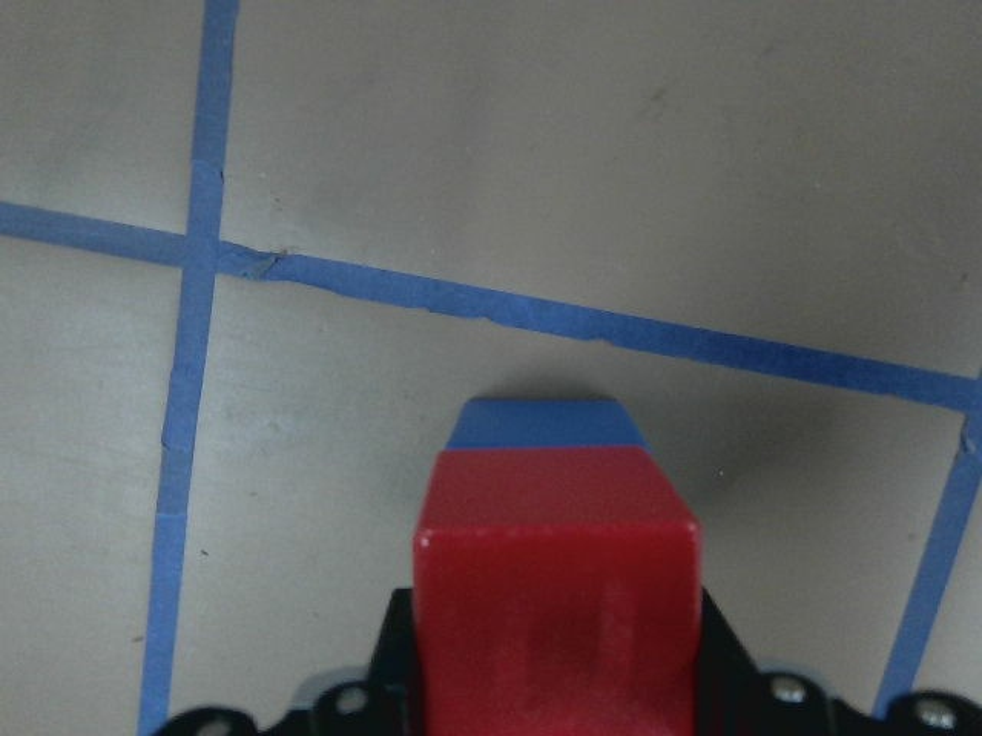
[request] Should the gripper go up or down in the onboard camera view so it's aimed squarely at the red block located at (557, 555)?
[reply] Up.
